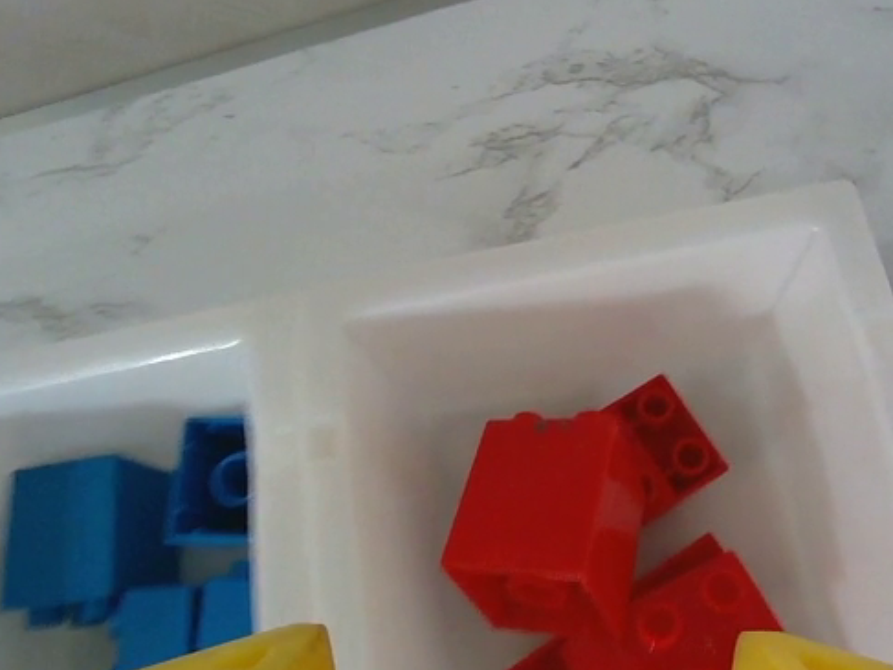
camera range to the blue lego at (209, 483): 18.3 centimeters
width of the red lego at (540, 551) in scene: 4.3 centimeters
